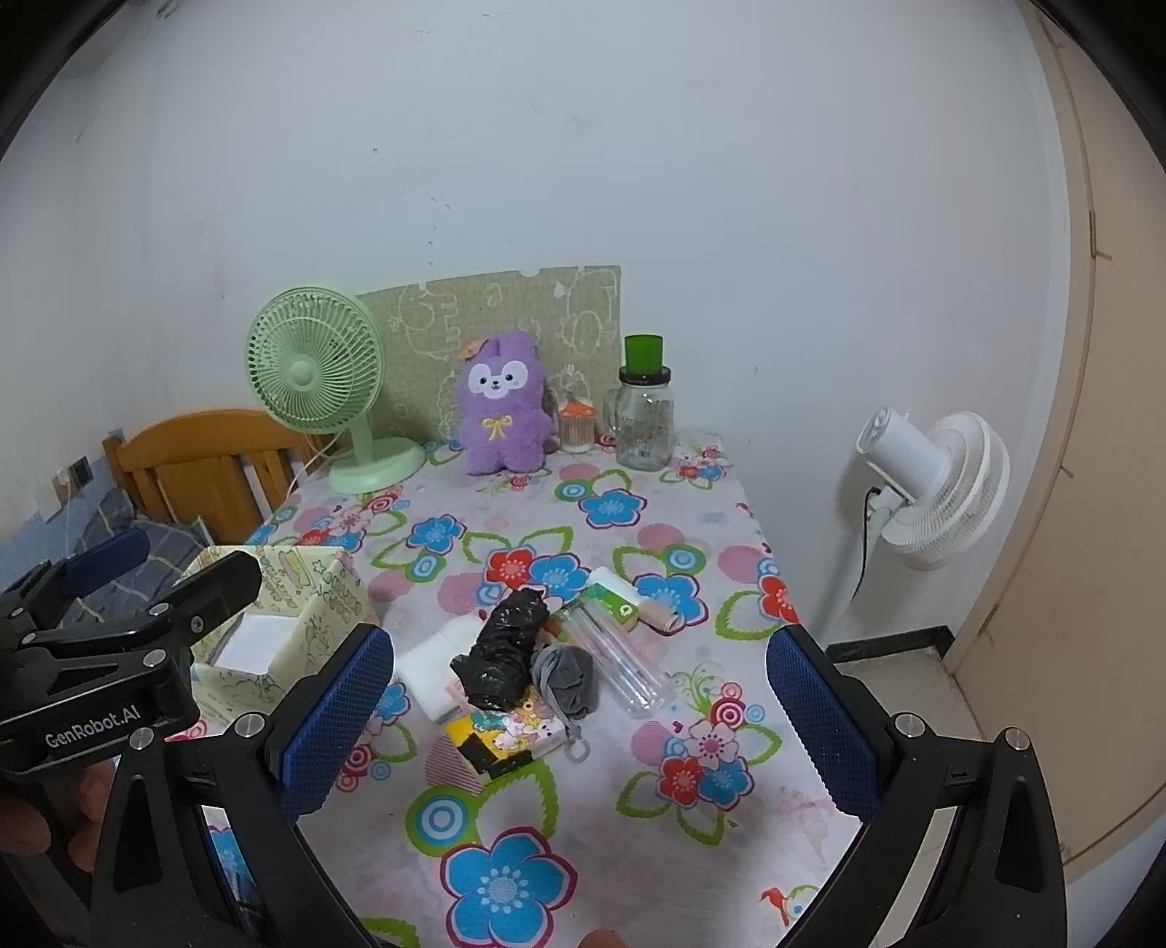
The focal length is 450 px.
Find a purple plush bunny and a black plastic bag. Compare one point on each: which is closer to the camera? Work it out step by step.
Purple plush bunny: pixel (503, 429), depth: about 62.9 cm
Black plastic bag: pixel (495, 669), depth: about 29.5 cm
Comparison: 29.5 < 62.9
Answer: black plastic bag
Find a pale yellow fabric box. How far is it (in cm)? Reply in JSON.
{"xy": [321, 593], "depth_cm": 30.5}
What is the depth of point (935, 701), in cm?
91.7
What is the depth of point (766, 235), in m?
0.575
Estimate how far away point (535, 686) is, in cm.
30.9
